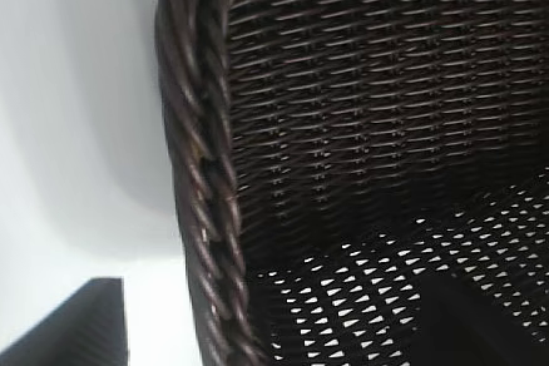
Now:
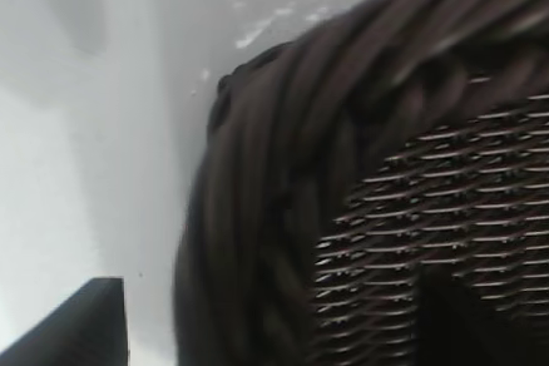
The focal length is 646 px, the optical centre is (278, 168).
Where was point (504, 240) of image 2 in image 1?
[392, 109]
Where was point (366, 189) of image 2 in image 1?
[284, 70]
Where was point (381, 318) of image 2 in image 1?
[305, 171]
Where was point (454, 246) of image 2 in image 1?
[355, 114]
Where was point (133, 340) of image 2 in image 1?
[121, 186]
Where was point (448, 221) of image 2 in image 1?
[348, 94]
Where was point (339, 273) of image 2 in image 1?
[269, 135]
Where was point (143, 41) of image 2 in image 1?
out of view
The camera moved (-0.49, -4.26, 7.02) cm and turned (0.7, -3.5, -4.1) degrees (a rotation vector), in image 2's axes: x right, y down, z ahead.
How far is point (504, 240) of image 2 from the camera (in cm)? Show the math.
Same point in image 1: (392, 109)
Lens distortion: small
Corrected for the turn = (392, 109) rotated by (-0.7, 3.5, 4.1) degrees = (437, 126)
Disparity in y = 126 - 240 = -114 px
Pixels from centre = 126 - 168 = -42 px
Depth = (focal length * move down - pixels from centre * move ahead) / disparity = (646 * (-4.26) - (-42) * 7.02) / (-114) = (-2751.96 - (-294.84)) / (-114) = -2457.12 / (-114) = 21.6 cm
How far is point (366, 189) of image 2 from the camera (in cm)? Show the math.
Same point in image 1: (284, 70)
Lens distortion: small
Corrected for the turn = (284, 70) rotated by (-0.7, 3.5, 4.1) degrees = (330, 80)
Disparity in y = 80 - 189 = -109 px
Pixels from centre = 80 - 168 = -88 px
Depth = (focal length * move down - pixels from centre * move ahead) / disparity = (646 * (-4.26) - (-88) * 7.02) / (-109) = (-2751.96 - (-617.76)) / (-109) = -2134.2 / (-109) = 19.6 cm
